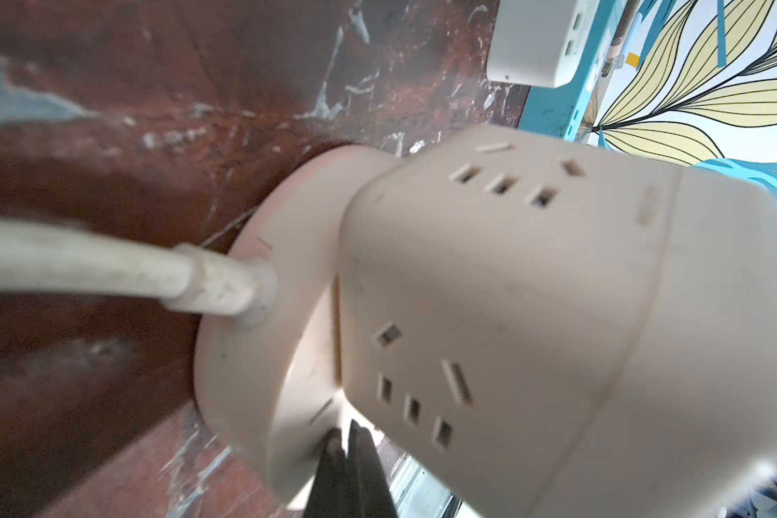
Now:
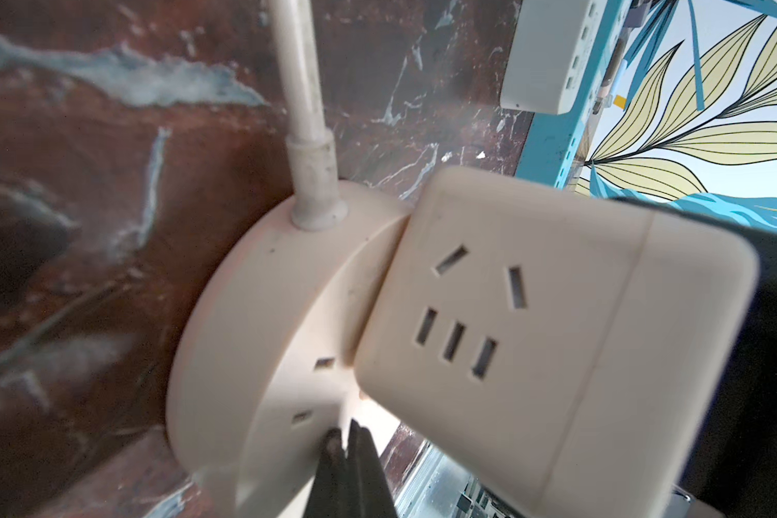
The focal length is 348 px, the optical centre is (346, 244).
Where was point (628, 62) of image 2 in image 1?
[643, 16]
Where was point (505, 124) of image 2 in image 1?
[494, 99]
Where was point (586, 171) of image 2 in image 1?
[593, 138]
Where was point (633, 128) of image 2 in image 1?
[646, 89]
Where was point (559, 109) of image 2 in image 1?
[557, 81]
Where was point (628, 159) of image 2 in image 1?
[639, 124]
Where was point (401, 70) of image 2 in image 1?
[335, 45]
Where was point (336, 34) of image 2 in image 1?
[208, 0]
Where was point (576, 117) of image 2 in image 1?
[579, 87]
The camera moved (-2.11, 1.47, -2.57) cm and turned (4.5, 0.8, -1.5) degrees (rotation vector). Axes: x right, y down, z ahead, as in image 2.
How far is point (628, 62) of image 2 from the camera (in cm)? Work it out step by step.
Same point in image 1: (643, 16)
Lens distortion: small, but non-square pixels can throw off triangulation
Depth ≈ 65.8 cm
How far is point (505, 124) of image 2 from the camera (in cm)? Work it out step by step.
Same point in image 1: (494, 99)
Lens distortion: small, but non-square pixels can throw off triangulation
Depth ≈ 22.0 cm
